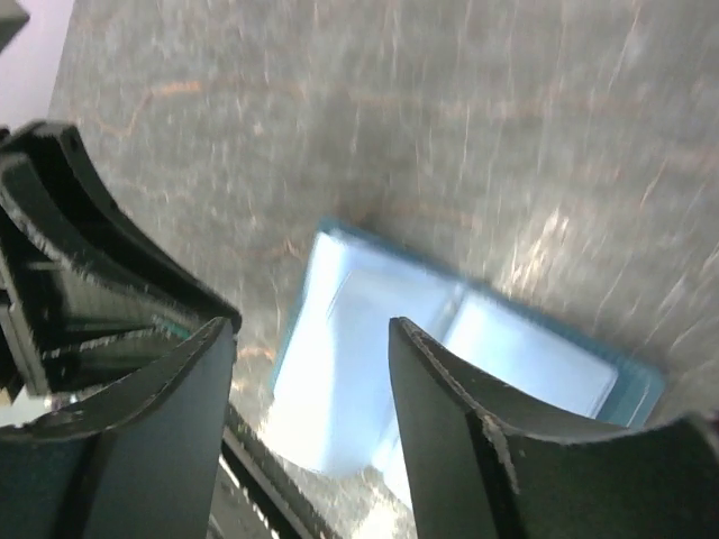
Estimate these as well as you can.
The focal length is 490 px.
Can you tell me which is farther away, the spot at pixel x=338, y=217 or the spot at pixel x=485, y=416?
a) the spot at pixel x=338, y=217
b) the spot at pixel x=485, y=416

a

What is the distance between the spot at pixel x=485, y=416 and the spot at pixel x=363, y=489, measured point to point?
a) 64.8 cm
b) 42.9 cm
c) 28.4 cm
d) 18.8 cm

d

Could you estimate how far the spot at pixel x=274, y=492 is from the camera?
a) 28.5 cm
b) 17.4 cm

a

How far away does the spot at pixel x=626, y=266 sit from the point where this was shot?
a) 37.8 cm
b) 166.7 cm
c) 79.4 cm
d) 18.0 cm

d

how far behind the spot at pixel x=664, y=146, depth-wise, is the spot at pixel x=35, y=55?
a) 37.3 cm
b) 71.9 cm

a

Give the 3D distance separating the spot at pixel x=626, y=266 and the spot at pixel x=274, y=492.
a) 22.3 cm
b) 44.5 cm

a

